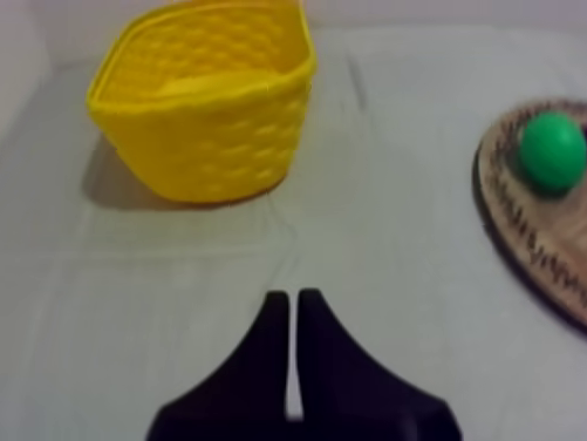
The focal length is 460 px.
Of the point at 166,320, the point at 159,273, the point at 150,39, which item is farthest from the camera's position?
the point at 150,39

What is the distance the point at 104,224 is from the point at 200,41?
0.793 ft

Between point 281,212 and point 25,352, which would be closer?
point 25,352

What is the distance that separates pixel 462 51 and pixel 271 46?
28.2 cm

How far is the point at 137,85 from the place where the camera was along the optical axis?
0.452m

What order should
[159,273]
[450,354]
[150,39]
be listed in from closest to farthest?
[450,354] → [159,273] → [150,39]

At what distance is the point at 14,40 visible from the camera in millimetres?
568

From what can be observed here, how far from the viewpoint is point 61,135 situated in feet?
1.720

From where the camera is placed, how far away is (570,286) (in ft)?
0.996

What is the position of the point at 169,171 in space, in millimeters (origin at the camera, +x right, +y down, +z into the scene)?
(-103, -40, 365)

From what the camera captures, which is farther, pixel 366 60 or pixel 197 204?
pixel 366 60

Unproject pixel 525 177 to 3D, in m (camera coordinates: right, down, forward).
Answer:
(0.220, -0.041, 0.389)

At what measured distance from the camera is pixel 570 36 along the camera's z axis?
605mm

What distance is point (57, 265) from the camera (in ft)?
1.221

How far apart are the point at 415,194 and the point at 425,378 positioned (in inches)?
6.97

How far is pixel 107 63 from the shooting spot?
392 mm

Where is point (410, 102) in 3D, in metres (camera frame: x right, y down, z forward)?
(0.136, -0.136, 0.501)

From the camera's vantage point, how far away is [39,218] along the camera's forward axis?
419mm

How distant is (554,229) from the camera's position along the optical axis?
1.145ft

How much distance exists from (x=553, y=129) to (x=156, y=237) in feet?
1.201

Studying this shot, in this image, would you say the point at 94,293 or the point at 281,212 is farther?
the point at 281,212

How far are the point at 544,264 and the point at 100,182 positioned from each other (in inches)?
16.97

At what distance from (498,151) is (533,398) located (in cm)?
24.5
